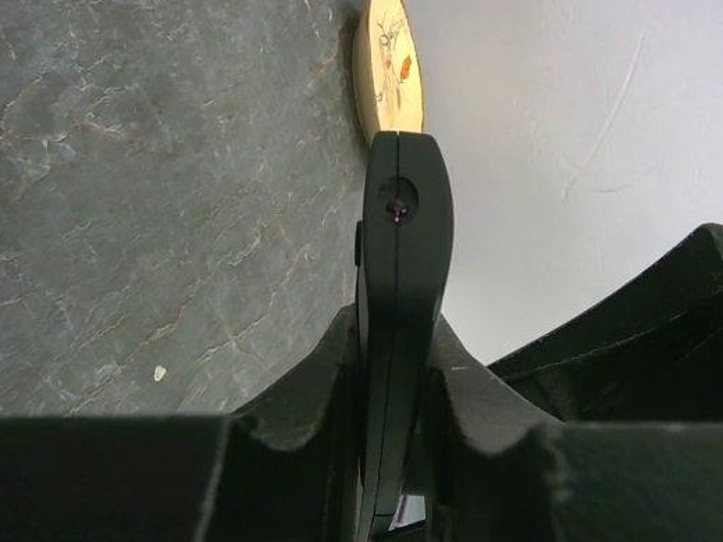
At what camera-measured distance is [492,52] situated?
0.61 meters

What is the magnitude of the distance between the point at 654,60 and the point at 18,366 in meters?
0.64

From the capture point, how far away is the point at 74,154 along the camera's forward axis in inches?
7.85

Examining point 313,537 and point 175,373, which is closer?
point 313,537

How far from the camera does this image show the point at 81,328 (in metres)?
0.20

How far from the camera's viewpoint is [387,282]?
0.08 meters

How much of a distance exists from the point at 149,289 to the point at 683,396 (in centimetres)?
20.1

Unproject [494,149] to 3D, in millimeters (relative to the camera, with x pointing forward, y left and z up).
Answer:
(651, -162, 148)

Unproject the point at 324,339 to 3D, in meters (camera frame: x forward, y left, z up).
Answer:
(0.124, 0.008, -0.015)

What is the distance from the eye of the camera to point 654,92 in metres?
0.58

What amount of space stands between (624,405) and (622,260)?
1.787 ft

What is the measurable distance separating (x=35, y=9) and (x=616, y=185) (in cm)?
60.6

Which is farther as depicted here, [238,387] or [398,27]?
[398,27]

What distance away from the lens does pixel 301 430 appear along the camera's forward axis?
0.248ft

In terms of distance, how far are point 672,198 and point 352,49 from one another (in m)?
0.41

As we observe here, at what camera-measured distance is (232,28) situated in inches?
11.76

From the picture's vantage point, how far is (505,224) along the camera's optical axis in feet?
2.24

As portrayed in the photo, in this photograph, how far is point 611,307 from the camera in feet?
0.51

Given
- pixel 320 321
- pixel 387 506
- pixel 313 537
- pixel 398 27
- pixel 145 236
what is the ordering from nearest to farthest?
pixel 313 537 → pixel 387 506 → pixel 145 236 → pixel 320 321 → pixel 398 27

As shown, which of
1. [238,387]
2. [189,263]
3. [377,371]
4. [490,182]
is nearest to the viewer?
[377,371]

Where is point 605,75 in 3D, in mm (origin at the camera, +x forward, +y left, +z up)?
(590, -277, 222)

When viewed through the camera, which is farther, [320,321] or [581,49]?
[581,49]
